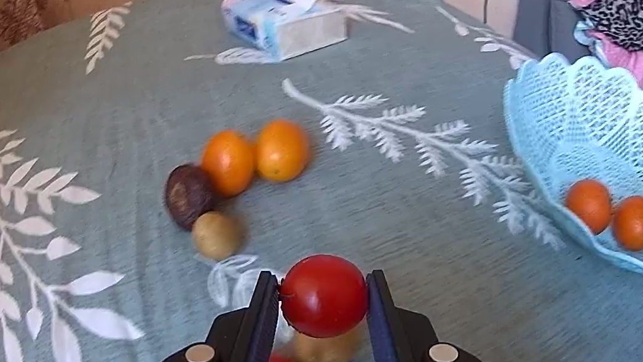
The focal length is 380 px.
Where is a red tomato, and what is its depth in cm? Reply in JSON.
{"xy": [323, 291], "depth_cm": 10.6}
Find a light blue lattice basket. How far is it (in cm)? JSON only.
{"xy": [583, 119], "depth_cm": 28.1}
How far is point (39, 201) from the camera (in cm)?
23.9
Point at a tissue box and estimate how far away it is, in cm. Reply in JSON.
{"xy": [258, 16], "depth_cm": 36.7}
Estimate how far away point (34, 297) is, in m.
0.183
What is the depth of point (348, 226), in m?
0.231
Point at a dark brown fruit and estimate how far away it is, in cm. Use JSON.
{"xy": [190, 194], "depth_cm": 21.7}
